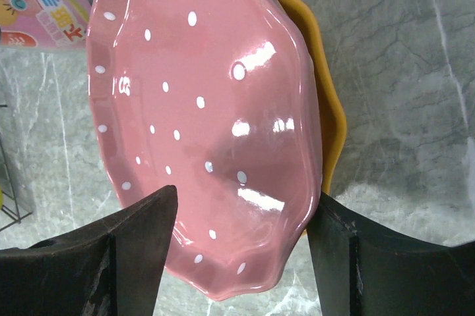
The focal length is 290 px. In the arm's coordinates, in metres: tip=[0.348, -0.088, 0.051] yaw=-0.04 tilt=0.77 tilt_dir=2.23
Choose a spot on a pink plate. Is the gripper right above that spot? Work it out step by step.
Pink plate: at (202, 85)
Going straight down, the gripper lands at: (242, 191)
Offset right in the image ~ -0.027 m
Offset up in the image ~ 0.053 m
Image right, in the arm's axes = (cos(yaw), sin(yaw)) = (cos(-0.04), sin(-0.04)) = (0.999, -0.040)
Image up, in the arm's axes = (-sin(yaw), cos(yaw)) = (0.040, 0.999)
Move = offset right * image right + offset up * image up = -0.027 * (0.999, -0.040) + 0.053 * (0.040, 0.999) = (-0.025, 0.054) m
Goal = tip + move = (0.348, -0.088) + (-0.025, 0.054) = (0.323, -0.034) m
Length of the move = sqrt((-0.025)**2 + 0.054**2) = 0.060 m
Lined up (within 0.02 m)? 0.060 >= 0.02, so no
